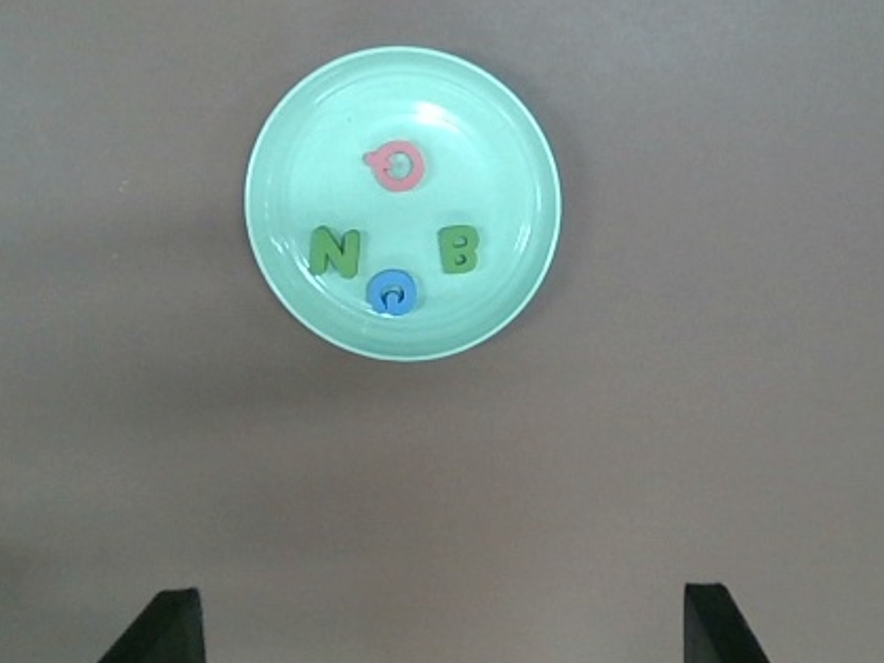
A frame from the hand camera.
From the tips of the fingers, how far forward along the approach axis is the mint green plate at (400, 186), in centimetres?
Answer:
Approx. 37.8 centimetres
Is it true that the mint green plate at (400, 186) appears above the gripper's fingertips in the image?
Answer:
Yes
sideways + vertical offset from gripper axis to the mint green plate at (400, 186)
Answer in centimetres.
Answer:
4.8 centimetres to the left / 9.3 centimetres up
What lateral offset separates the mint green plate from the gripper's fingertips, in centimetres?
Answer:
4.8 centimetres to the left
